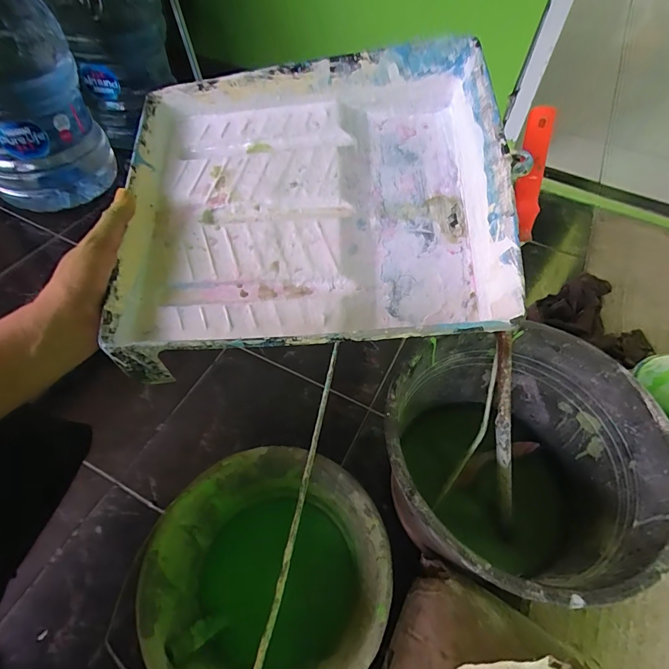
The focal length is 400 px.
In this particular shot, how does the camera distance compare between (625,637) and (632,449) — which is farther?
(625,637)

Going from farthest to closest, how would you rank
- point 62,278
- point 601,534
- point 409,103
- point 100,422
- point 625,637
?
1. point 100,422
2. point 625,637
3. point 601,534
4. point 409,103
5. point 62,278

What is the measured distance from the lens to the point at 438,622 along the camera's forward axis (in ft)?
1.354

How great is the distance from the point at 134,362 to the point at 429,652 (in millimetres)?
404

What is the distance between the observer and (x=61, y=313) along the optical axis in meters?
0.329

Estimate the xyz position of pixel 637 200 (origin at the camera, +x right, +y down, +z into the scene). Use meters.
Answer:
(0.789, -0.348, 1.035)

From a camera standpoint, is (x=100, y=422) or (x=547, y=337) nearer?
(x=547, y=337)

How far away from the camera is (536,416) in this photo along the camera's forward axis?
1.957ft

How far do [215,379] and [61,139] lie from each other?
1.821 feet

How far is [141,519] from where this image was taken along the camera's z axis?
59.5 centimetres

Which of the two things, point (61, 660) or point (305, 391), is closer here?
point (61, 660)

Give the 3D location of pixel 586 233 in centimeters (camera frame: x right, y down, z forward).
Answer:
(63.1, -25.2, 99.6)

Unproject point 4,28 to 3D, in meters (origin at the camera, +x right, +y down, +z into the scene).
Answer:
(-0.543, -0.505, 0.655)

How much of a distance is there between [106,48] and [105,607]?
989 mm

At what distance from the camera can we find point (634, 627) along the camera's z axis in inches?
20.85

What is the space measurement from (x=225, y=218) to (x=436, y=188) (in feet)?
0.703

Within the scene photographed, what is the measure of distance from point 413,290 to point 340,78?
0.233 metres

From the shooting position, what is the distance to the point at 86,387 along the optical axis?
26.76 inches

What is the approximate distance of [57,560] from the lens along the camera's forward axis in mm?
558

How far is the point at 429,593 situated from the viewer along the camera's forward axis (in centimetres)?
43.6

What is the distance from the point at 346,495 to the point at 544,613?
13.17 inches

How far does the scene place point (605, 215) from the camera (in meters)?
1.029

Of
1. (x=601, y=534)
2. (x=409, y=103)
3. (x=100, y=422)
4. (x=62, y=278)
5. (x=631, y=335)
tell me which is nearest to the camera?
(x=62, y=278)
